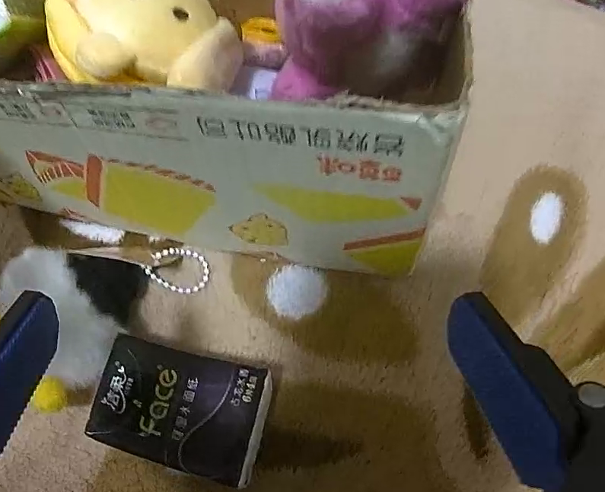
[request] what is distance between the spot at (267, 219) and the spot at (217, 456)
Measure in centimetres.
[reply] 8.8 cm
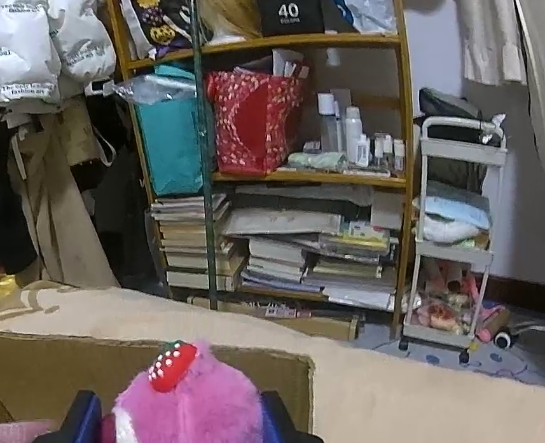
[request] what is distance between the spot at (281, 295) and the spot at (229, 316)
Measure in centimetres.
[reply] 59.2 cm
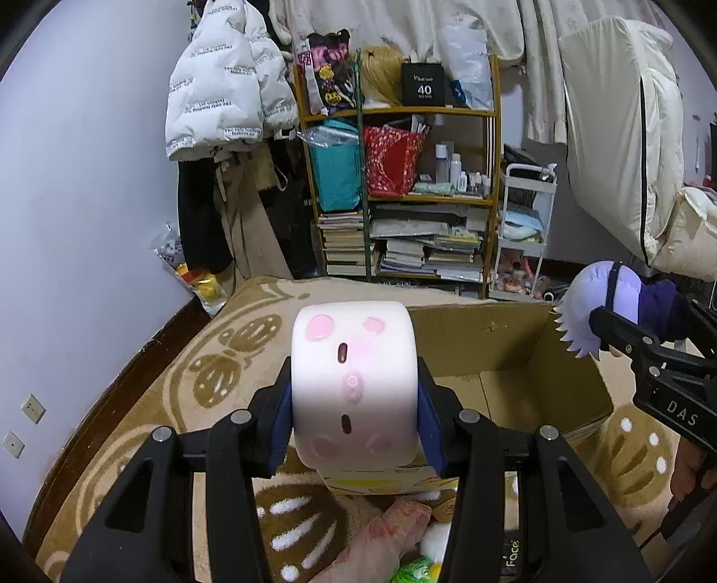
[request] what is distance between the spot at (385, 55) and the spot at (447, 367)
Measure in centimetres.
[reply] 96.8 cm
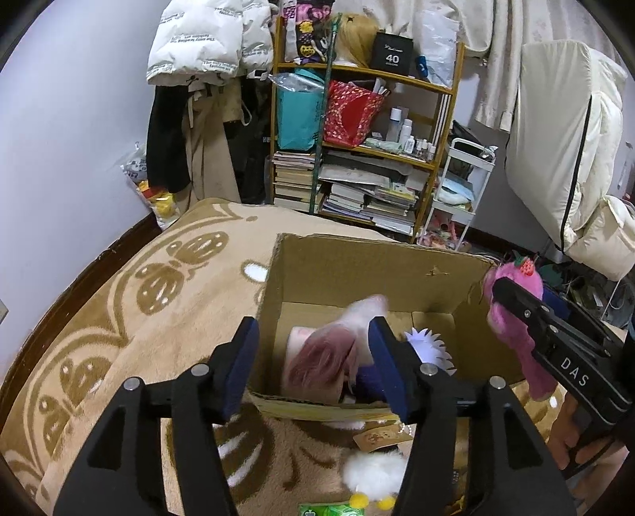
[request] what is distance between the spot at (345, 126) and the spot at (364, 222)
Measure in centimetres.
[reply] 41.7 cm
